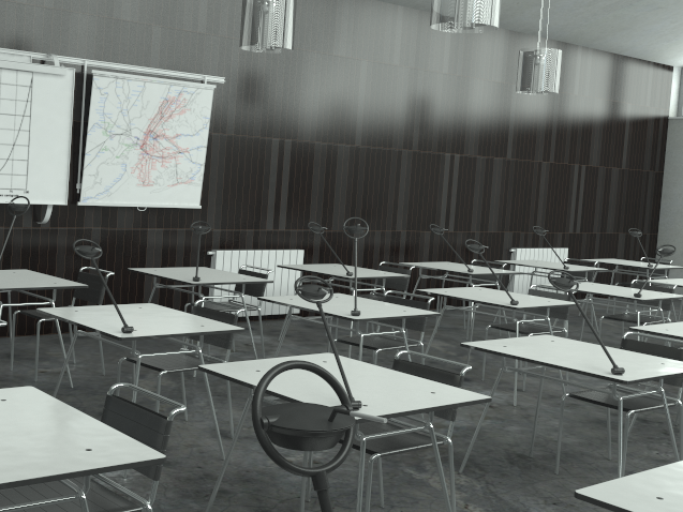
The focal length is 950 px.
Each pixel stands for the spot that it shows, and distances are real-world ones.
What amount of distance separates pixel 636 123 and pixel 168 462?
10.2m

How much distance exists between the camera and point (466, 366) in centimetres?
387

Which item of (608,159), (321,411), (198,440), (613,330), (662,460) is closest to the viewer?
(321,411)

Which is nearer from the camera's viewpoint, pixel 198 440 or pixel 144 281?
pixel 198 440

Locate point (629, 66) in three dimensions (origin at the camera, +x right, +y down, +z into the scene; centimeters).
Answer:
(384, -253, 1291)

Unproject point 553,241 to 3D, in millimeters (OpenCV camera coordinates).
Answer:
(2654, -188, 12166)

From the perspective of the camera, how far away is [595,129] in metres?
12.5

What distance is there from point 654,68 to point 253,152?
6.99 metres

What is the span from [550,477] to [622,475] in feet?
1.22

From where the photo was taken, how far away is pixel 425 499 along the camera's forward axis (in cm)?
438

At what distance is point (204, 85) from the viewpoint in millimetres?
8171

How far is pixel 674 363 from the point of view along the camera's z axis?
453 cm

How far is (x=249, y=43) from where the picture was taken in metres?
6.11

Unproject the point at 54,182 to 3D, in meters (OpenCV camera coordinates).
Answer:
(-2.24, -0.57, 7.27)

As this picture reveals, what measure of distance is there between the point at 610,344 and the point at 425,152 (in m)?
2.81

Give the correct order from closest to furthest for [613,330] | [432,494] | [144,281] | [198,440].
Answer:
[432,494] → [198,440] → [144,281] → [613,330]

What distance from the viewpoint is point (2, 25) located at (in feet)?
23.2

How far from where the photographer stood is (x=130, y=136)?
7789 mm

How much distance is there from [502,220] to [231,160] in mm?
4042

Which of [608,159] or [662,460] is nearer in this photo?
[662,460]

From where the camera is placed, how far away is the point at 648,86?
13.2m

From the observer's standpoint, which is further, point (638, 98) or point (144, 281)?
point (638, 98)

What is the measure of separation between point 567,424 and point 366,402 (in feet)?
9.74
